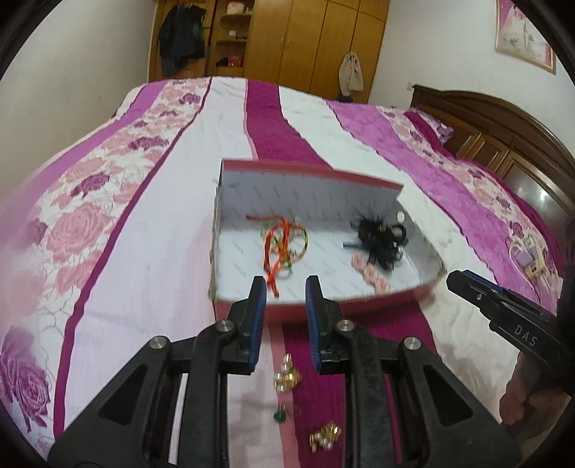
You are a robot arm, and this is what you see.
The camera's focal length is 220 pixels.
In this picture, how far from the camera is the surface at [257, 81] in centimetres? 103.8 centimetres
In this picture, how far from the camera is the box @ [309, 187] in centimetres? 29.2 centimetres
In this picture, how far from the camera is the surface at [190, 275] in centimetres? 21.2 centimetres
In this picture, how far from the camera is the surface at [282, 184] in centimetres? 28.1 centimetres
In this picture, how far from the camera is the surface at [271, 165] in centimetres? 25.9 centimetres
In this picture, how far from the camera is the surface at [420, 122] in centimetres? 123.2 centimetres
